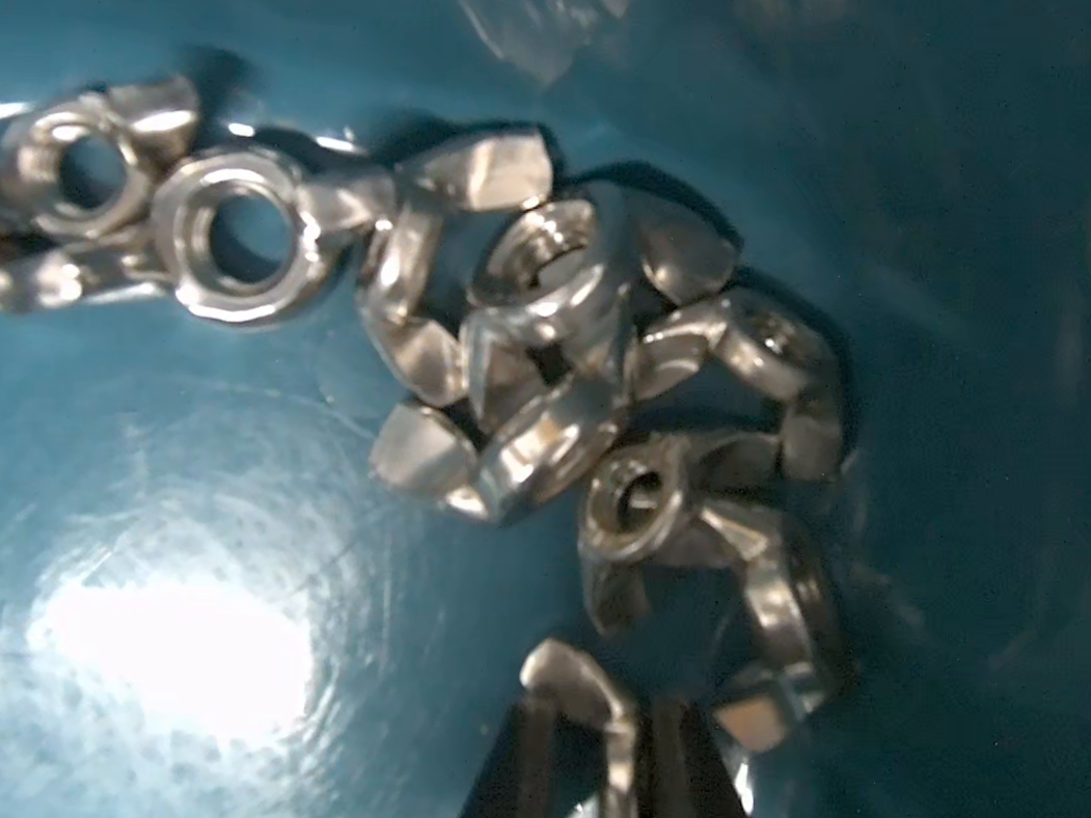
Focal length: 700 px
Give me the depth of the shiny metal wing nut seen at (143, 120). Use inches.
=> Estimated at 3.1 inches.
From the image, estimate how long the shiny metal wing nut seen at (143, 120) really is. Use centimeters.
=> Roughly 2.2 centimeters at its longest.
